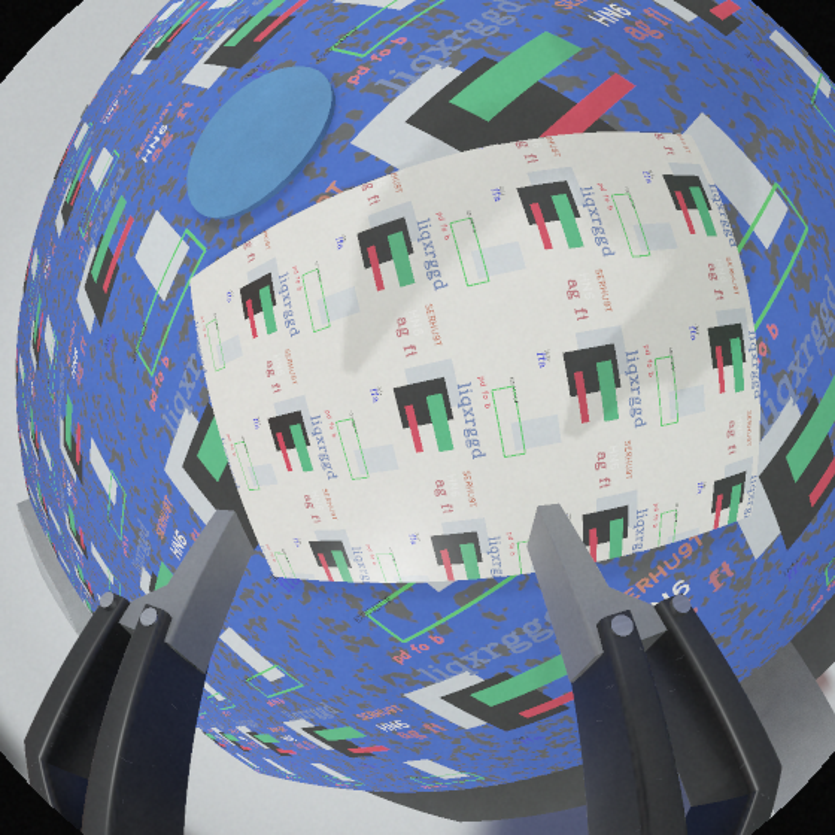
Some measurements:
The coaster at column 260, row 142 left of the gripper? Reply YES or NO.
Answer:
YES.
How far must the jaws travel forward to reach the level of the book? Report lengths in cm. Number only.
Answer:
4.2
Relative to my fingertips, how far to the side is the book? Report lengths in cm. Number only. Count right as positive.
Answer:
3.3
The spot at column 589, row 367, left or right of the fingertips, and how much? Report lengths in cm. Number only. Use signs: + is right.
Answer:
6.5
